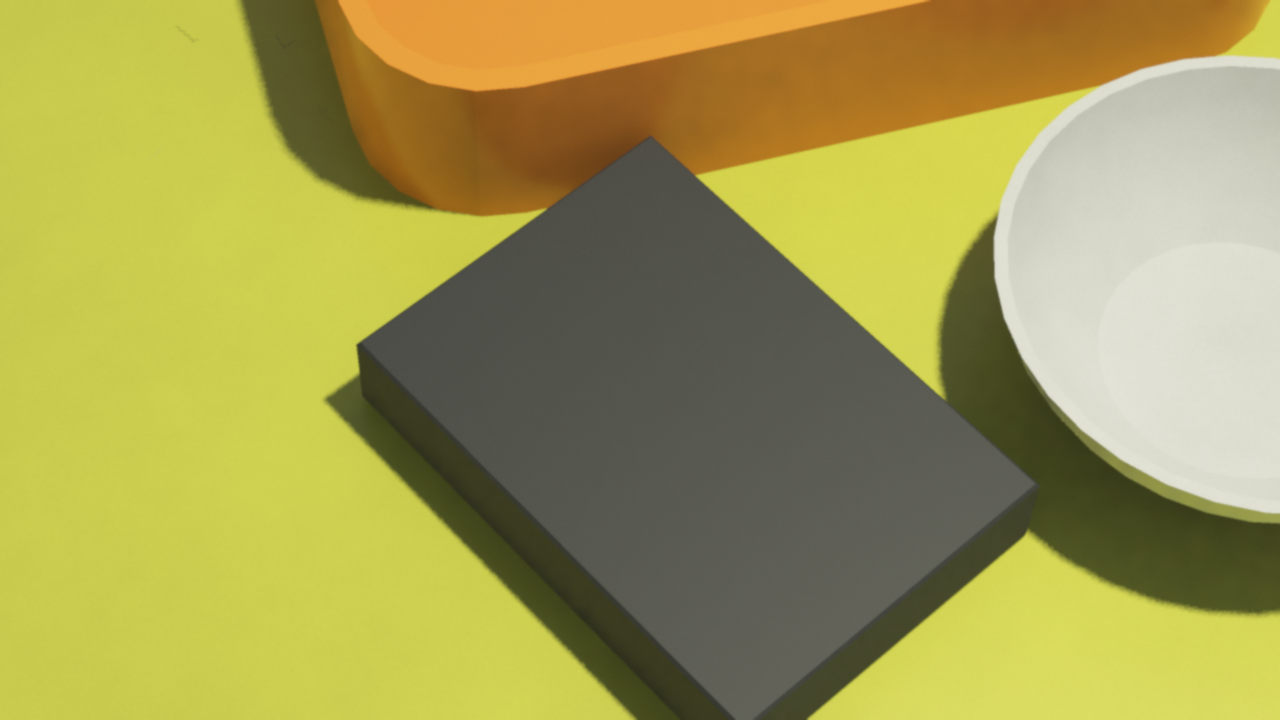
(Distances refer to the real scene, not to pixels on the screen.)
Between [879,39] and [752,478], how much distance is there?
0.381ft

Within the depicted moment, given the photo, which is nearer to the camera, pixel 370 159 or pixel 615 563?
pixel 615 563

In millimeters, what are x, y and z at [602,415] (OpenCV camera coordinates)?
(-8, 12, 597)

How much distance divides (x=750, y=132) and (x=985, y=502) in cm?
11.8

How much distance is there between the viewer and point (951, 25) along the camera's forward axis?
641mm

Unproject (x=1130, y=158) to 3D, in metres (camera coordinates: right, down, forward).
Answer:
(0.116, -0.048, 0.641)

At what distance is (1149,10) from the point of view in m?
0.659

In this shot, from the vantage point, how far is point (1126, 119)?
0.636m

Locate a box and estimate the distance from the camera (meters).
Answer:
[695, 444], 0.594 meters

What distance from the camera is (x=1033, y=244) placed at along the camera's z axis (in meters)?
0.624

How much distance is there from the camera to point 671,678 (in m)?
0.573

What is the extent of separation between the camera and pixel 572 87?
24.37 inches

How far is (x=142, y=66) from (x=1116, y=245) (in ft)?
0.799

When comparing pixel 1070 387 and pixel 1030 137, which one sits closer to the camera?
pixel 1070 387

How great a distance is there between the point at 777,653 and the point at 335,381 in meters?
0.129

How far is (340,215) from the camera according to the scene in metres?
0.654

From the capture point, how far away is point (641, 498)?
0.586 m

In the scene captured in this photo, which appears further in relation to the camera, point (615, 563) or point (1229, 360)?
point (1229, 360)
